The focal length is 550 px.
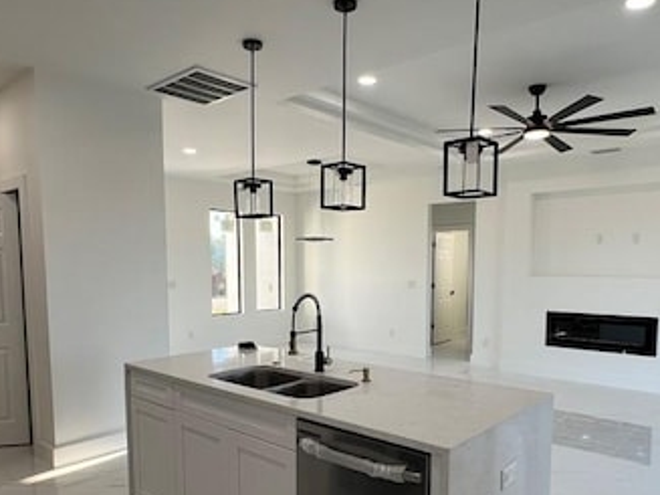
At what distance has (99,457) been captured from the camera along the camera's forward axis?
12.9 feet

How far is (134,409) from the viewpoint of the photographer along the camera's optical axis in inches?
118

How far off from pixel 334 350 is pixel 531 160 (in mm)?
3965

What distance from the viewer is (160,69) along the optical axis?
152 inches

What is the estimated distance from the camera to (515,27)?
308 cm

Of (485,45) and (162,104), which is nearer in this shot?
(485,45)

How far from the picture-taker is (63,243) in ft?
12.8

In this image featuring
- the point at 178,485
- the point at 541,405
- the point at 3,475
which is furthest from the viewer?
the point at 3,475

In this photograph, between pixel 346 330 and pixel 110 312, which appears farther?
pixel 346 330

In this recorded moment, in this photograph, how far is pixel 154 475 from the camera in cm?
286

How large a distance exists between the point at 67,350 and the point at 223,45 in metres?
2.32

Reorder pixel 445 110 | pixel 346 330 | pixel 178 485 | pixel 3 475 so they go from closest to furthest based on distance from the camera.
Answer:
1. pixel 178 485
2. pixel 3 475
3. pixel 445 110
4. pixel 346 330

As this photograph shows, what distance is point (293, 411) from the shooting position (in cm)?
206

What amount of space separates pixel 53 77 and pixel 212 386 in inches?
105

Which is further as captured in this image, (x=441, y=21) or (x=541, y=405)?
(x=441, y=21)

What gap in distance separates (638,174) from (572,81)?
237 cm

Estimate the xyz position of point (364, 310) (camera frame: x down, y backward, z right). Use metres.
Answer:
(1.05, -8.64, 0.56)

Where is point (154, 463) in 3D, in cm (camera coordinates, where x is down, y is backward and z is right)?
(118, -286, -95)

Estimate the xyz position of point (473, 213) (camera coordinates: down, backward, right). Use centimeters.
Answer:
(-44, -789, 206)

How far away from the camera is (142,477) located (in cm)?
296

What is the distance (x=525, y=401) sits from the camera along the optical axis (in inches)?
84.4

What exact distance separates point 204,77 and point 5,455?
10.3 ft

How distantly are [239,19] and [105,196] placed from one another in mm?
1799
